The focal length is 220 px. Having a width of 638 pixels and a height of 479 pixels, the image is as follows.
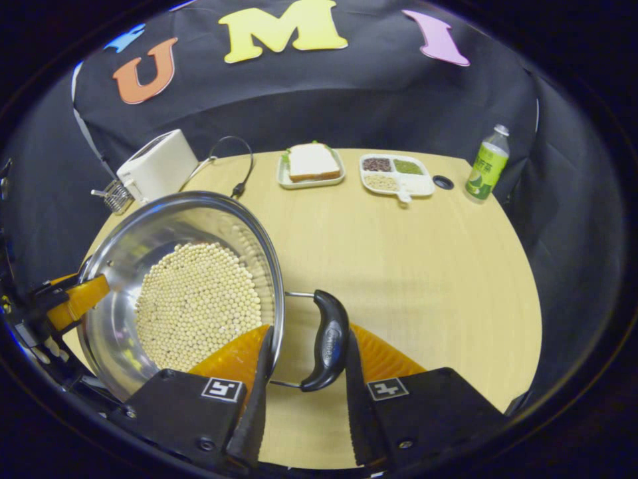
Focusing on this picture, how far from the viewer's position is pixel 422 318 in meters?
0.256

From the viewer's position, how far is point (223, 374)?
0.236ft

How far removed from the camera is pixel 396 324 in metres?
0.256

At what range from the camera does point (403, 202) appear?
0.405 metres

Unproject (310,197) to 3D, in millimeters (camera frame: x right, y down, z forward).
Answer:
(-18, -98, 435)

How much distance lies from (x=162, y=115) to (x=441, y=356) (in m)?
1.024

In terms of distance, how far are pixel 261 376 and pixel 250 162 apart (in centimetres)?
59.8

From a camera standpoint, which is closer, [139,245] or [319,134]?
[139,245]

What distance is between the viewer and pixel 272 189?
462 mm

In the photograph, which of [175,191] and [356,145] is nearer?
[175,191]

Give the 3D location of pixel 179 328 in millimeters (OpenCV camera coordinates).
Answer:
(-152, 112, 179)

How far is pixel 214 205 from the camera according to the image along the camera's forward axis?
195 mm

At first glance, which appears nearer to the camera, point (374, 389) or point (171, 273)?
point (374, 389)

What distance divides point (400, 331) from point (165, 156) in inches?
26.06

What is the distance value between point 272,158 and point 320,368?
1.907 ft

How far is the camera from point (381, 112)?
1.757ft

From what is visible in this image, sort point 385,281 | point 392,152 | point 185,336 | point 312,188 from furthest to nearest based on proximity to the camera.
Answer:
1. point 392,152
2. point 312,188
3. point 385,281
4. point 185,336

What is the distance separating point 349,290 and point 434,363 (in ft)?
0.579

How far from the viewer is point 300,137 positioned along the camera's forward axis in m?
0.632

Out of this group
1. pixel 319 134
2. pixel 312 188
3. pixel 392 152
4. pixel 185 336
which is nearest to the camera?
pixel 185 336

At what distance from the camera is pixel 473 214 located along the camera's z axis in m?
0.369

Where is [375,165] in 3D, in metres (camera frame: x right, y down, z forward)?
(0.138, -0.200, 0.471)

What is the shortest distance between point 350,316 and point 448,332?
14.8 cm
